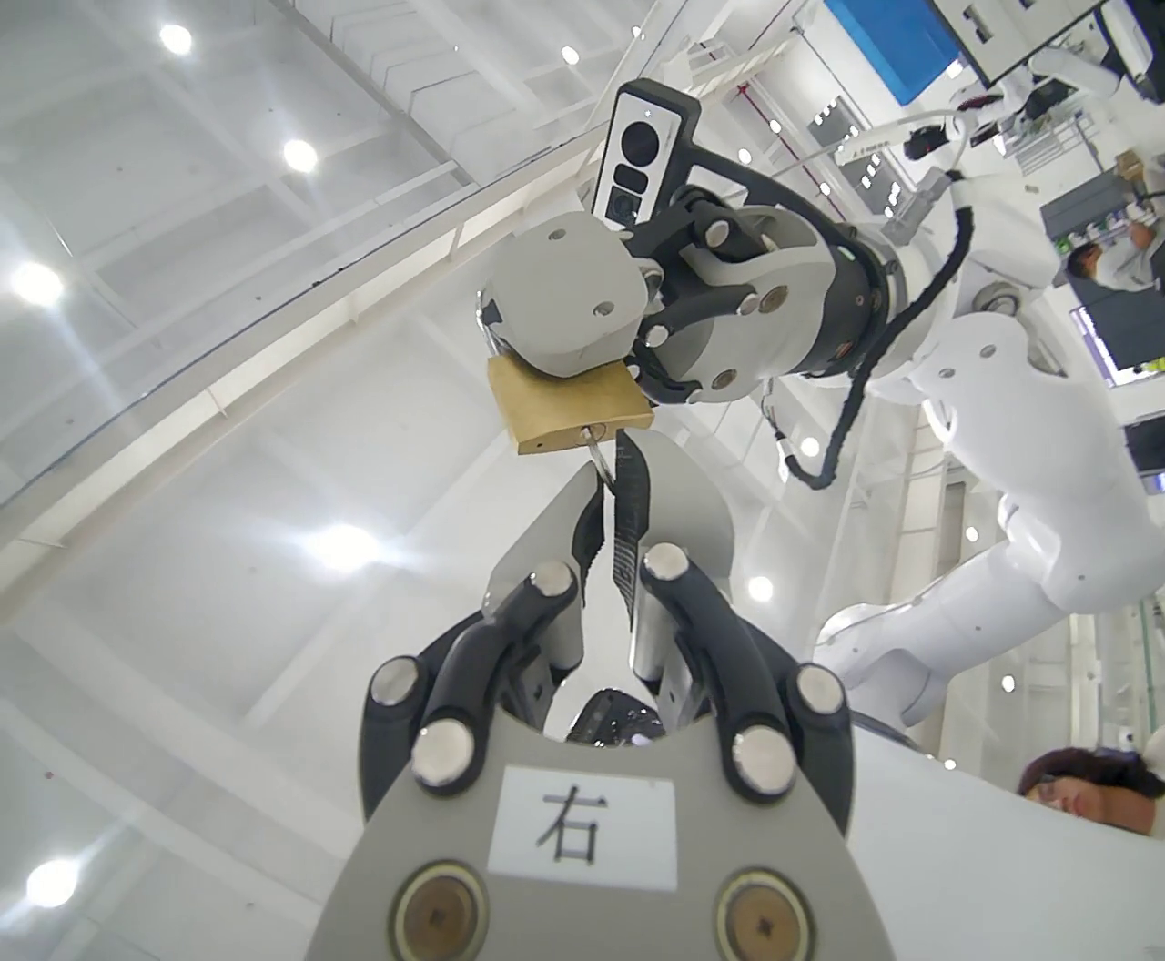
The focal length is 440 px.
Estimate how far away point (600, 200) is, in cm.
21.5
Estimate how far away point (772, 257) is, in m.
0.137
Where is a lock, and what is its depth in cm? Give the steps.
Pixel: (570, 404)
Edge pixels: (498, 408), (636, 386)
Apparent span = √((636 − 498)² + (408 − 386)²) = 140 px
Physical span ≈ 4.1 cm
Depth = focal length × physical span / apparent span = 440 × 4.1 / 140 = 12.9 cm
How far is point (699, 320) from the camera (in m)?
0.133
